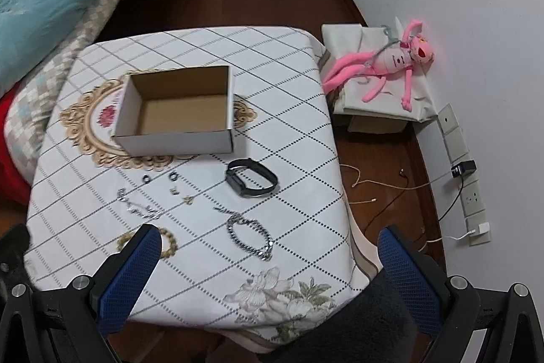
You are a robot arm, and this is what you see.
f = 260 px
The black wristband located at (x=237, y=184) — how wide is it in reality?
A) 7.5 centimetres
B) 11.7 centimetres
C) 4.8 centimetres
A) 7.5 centimetres
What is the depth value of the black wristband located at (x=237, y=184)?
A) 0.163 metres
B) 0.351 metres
B) 0.351 metres
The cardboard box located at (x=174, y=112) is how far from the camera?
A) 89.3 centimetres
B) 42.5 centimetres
B) 42.5 centimetres
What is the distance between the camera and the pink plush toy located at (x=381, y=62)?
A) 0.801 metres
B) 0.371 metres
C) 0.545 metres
A) 0.801 metres
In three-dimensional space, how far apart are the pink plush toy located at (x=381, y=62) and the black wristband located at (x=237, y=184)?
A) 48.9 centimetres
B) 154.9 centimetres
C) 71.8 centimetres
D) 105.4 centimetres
C) 71.8 centimetres
